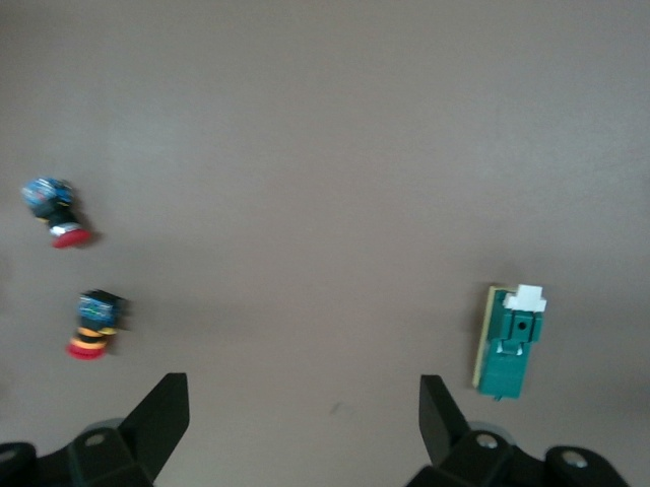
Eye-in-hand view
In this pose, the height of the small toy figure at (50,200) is 0.03 meters.
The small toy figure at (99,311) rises 0.03 meters from the table.
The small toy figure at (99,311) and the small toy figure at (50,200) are 0.13 meters apart.
